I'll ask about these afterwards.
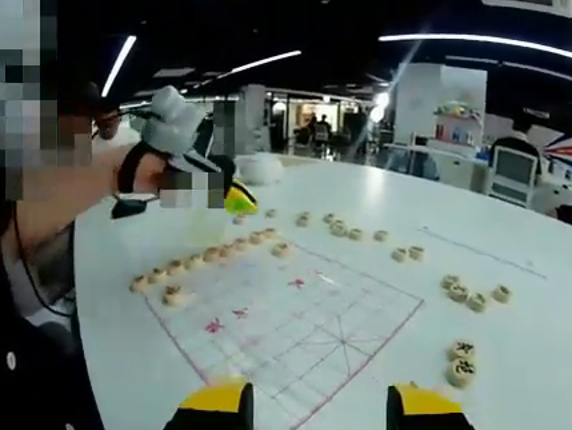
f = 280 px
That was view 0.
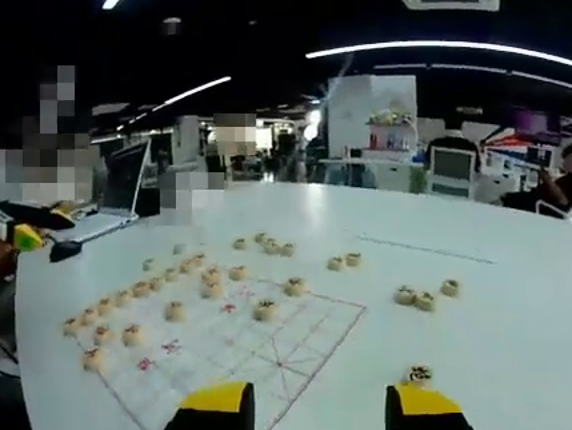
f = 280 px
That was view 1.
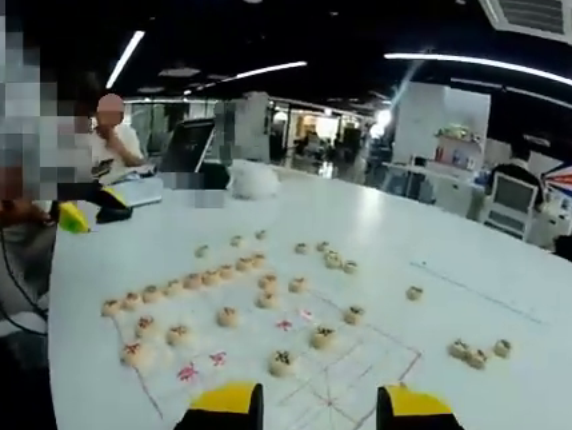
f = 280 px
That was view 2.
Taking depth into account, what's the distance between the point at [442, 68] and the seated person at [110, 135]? I get 192.5 in.
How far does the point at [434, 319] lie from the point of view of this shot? Roughly 12.3 in from the viewpoint.
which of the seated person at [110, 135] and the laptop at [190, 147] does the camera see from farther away That's the seated person.
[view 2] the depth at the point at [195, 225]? It's roughly 23.5 in from the lens.
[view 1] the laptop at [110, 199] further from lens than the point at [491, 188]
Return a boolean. false
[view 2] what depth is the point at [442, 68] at Its depth is about 153.0 in.
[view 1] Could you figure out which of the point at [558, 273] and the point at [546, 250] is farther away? the point at [546, 250]
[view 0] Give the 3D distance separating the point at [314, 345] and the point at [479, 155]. That's roughly 156.4 in.
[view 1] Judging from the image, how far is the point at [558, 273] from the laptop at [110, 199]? Estimated: 50.2 in.
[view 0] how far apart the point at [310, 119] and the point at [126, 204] That's roughly 207.7 in.
